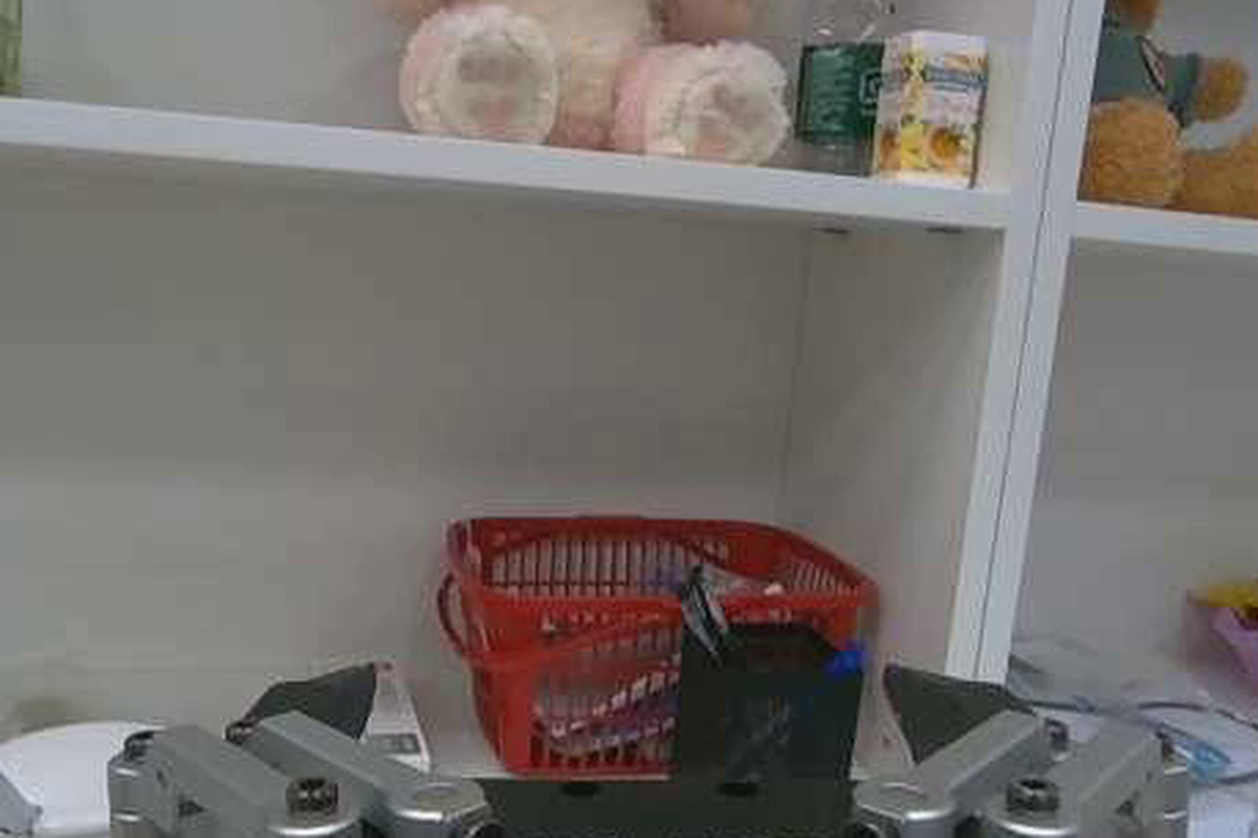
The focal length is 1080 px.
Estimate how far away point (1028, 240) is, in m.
0.546
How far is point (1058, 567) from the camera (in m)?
0.873
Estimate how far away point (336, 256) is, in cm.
70.3
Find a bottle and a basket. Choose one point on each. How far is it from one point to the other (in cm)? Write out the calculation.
Bottle: pixel (852, 17), depth ≈ 62.2 cm
Basket: pixel (558, 608), depth ≈ 58.1 cm
Difference in the image plane ≈ 37.6 cm
Depth difference = 62.2 − 58.1 = 4.1 cm
Straight-line distance = √(difference in the image plane² + depth difference²) = √(37.6² + 4.1²) = 37.8 cm
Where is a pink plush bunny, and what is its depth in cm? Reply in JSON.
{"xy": [583, 26], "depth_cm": 56.5}
